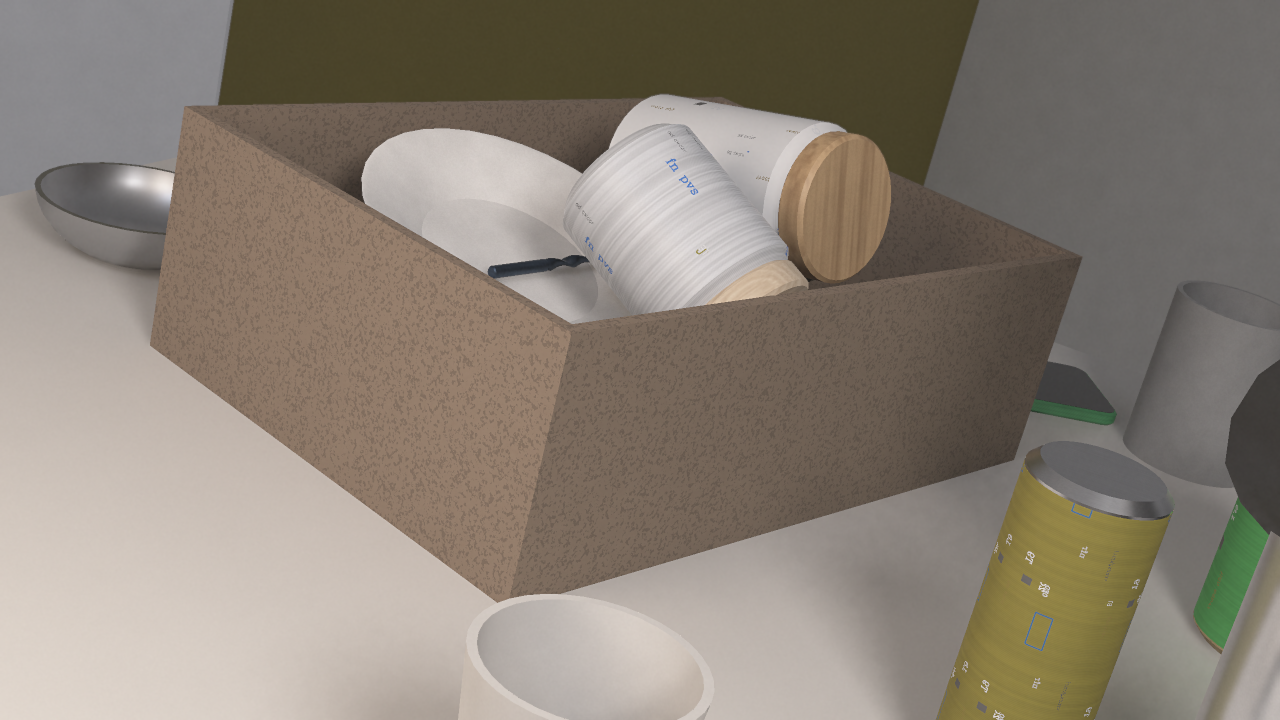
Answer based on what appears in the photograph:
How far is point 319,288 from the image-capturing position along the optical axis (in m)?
0.777

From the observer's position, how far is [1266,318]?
1.052 metres

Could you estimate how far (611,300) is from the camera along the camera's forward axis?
0.865 m

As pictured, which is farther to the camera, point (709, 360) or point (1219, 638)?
point (1219, 638)

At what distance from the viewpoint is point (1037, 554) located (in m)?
0.623

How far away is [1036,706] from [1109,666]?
3.0 cm

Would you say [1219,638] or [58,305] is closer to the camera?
[1219,638]

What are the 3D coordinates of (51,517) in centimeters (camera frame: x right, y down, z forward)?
(-22.7, 6.1, 70.3)

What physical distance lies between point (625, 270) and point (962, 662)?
233 mm

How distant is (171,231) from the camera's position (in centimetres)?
84.8

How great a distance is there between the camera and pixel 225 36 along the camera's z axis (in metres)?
2.232

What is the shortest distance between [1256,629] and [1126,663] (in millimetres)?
217

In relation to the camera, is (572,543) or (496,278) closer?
(572,543)

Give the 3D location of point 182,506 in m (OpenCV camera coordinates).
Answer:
(-0.185, 0.059, 0.735)

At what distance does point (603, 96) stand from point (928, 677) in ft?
9.878

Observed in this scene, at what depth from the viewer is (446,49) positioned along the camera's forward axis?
344.9 cm

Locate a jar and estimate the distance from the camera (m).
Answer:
(674, 226), 0.777 m

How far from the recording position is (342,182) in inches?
35.72
